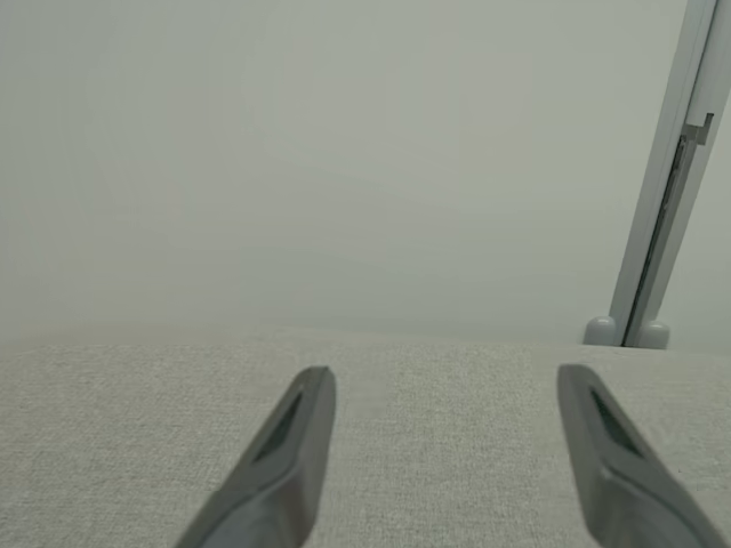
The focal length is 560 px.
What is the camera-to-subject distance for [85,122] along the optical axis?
2.317ft

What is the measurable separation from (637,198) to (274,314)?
0.491 m

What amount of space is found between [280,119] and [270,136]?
2.3 centimetres

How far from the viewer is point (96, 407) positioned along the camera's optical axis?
0.328m

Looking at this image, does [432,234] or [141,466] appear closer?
[141,466]

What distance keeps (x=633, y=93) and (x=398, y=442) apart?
0.520 m

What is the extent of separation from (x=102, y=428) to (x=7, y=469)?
0.144 ft

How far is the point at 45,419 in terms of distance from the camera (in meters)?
0.322

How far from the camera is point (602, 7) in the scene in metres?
0.584

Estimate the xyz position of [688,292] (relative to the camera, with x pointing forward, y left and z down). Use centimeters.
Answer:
(68.3, -42.8, 2.1)

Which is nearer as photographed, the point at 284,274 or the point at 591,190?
the point at 591,190

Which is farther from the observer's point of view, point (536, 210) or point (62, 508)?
point (536, 210)

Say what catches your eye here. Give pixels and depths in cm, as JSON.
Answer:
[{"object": "metal post", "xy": [688, 134], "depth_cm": 62.1}]

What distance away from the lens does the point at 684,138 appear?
626 mm

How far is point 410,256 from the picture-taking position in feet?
2.358

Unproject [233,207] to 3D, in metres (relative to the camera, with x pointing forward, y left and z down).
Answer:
(0.723, 0.154, -0.079)

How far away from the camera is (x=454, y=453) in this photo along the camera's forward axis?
0.275 meters

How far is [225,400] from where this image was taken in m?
0.330
